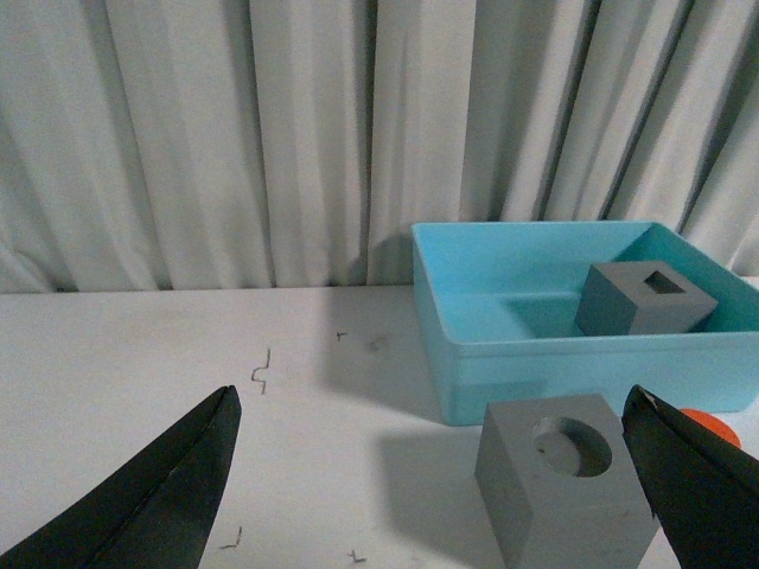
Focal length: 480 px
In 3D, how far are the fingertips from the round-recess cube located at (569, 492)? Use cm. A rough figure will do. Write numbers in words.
twenty-three centimetres
